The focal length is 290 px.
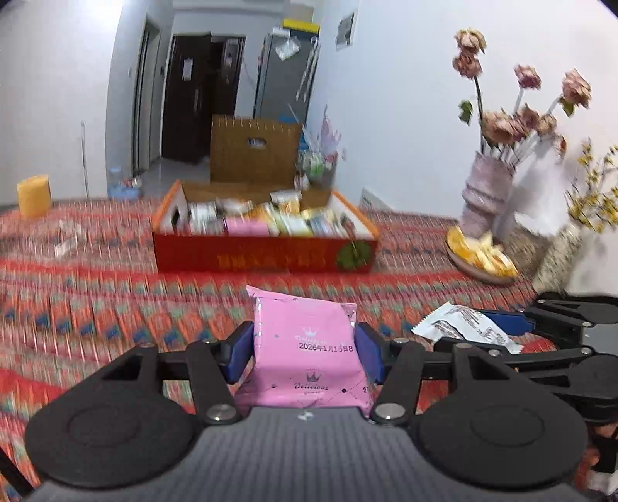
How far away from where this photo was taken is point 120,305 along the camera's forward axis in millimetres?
301

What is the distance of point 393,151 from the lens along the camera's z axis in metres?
1.368

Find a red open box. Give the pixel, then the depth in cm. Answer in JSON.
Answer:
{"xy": [263, 255], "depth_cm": 39.8}

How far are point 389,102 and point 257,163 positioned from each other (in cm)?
81.0

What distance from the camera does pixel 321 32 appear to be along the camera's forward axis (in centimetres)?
237.2

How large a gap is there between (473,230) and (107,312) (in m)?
0.833

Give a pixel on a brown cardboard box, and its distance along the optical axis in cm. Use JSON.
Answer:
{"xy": [255, 151], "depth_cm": 117.8}

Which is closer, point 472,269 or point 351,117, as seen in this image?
point 472,269

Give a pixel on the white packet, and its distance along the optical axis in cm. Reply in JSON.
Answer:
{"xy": [464, 326], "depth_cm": 18.8}

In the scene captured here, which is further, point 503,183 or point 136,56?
point 136,56

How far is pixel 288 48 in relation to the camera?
2.436m

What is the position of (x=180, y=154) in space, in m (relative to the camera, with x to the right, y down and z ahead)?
(-1.981, -1.616, 4.030)

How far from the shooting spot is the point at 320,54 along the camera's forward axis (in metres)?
2.460

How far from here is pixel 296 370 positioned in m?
0.127

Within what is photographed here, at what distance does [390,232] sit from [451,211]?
0.510m

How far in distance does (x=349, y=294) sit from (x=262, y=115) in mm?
2886

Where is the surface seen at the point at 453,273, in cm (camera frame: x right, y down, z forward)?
(28.7, 3.1, 51.6)

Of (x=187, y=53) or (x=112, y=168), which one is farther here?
(x=187, y=53)

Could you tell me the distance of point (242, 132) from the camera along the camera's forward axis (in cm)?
114.5

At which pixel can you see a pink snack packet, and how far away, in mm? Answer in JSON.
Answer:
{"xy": [305, 340], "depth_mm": 142}

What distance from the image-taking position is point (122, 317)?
28.5 cm
